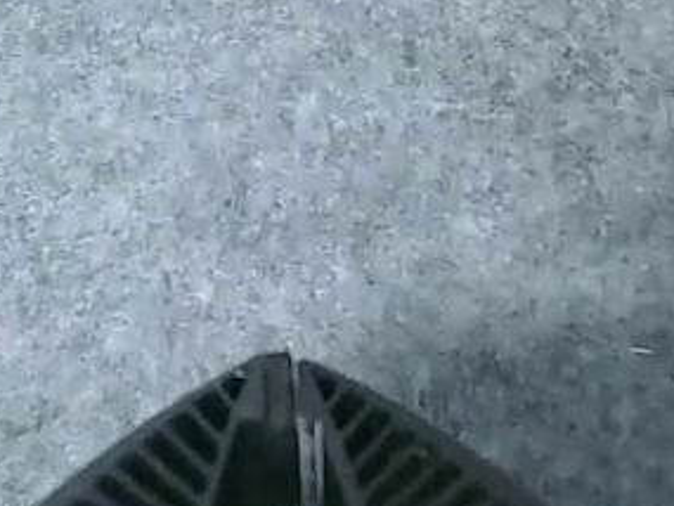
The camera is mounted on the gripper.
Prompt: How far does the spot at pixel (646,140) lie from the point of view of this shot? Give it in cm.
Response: 19.5 cm

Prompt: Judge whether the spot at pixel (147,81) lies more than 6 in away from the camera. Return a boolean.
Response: true

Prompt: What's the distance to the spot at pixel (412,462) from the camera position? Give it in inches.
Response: 4.2 in

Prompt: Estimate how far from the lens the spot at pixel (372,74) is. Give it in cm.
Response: 20.6 cm

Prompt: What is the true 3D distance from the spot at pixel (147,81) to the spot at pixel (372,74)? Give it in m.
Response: 0.044 m

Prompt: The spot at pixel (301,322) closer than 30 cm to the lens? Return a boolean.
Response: true

